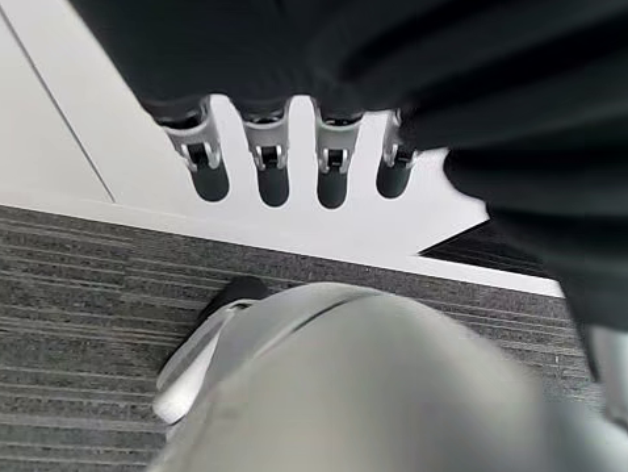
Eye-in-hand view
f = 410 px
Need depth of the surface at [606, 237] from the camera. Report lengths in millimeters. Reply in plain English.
The surface at [606, 237] sits 72 mm from the camera.
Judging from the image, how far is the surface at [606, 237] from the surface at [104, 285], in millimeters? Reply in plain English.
The surface at [606, 237] and the surface at [104, 285] sit about 605 mm from each other.
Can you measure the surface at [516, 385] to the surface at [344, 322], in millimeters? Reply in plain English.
As the crow flies, the surface at [516, 385] to the surface at [344, 322] is 61 mm.
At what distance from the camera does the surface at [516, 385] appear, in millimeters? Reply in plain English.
Along the camera's viewing axis, the surface at [516, 385] is 117 mm out.
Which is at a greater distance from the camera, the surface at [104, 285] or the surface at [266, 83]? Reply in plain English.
Between the surface at [104, 285] and the surface at [266, 83], the object deeper in the scene is the surface at [104, 285].
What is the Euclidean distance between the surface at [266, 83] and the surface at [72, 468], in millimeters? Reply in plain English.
The distance of the surface at [266, 83] from the surface at [72, 468] is about 619 mm.
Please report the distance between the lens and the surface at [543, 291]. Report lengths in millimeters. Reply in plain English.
The camera is separated from the surface at [543, 291] by 751 mm.
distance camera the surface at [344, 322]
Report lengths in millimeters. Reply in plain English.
Looking through the camera, the surface at [344, 322] is about 153 mm away.
